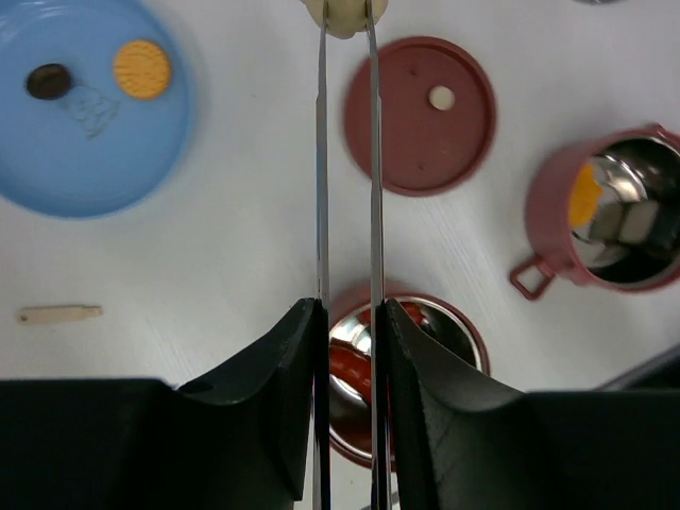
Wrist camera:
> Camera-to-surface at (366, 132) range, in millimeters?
388 millimetres
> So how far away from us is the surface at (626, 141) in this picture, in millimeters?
370 millimetres
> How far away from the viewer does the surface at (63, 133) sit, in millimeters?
360 millimetres
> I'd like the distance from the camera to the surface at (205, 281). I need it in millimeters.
390 millimetres
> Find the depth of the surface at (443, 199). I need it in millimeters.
404 millimetres
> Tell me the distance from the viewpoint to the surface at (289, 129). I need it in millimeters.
384 millimetres
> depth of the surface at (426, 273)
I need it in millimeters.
410 millimetres
